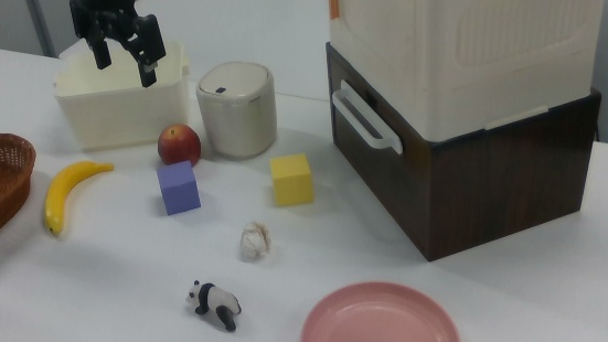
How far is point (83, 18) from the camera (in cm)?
91.5
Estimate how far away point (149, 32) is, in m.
0.843
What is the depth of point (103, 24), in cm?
88.1
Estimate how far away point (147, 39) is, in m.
0.841
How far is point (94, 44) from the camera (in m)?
0.927
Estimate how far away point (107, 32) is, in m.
0.885
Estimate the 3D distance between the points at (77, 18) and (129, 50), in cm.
10.3
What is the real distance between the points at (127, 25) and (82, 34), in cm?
10.8
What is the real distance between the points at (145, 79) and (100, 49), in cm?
9.5
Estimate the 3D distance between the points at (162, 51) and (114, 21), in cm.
7.3
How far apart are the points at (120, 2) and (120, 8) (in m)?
0.007
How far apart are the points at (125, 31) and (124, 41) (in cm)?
1.3
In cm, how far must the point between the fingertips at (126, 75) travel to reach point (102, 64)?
4.4
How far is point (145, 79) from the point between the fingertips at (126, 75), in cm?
5.2
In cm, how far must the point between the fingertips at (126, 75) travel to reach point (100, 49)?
5.3
